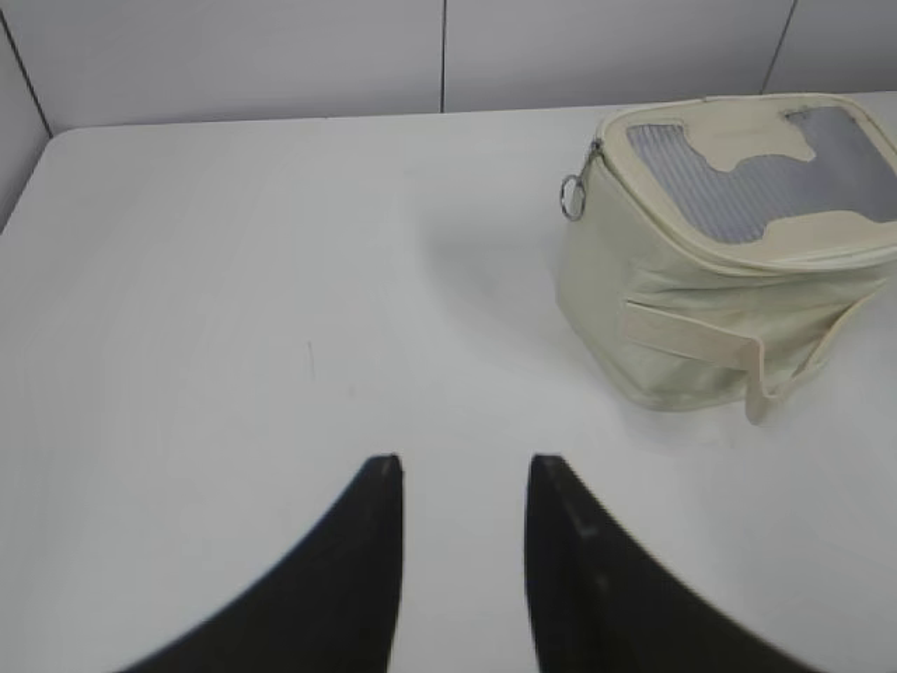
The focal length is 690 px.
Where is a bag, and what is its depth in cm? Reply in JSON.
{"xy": [701, 300], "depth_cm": 37.2}
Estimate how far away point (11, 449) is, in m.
0.410
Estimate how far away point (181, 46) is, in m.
0.630
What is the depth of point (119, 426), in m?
0.422
